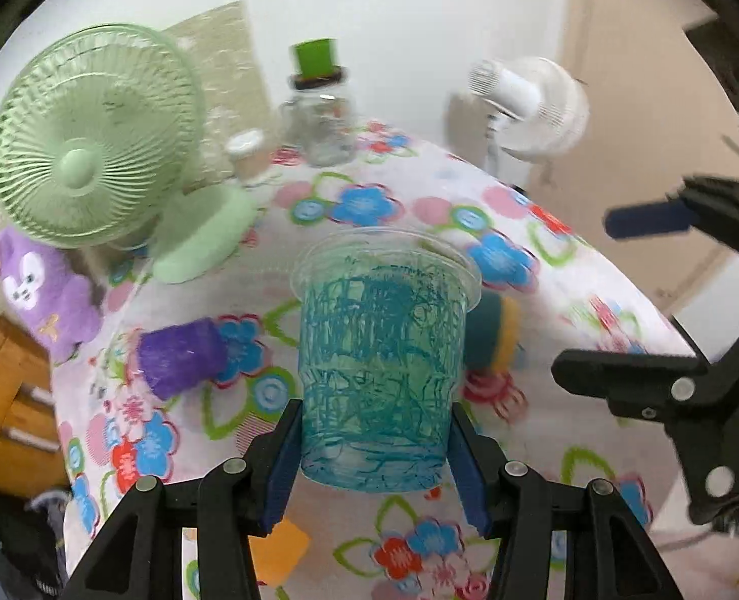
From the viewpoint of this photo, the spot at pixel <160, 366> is 215 millimeters away.
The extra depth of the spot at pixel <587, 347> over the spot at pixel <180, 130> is 57 millimeters.
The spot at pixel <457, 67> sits 595 millimeters from the camera.
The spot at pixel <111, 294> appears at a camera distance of 348 millimeters.
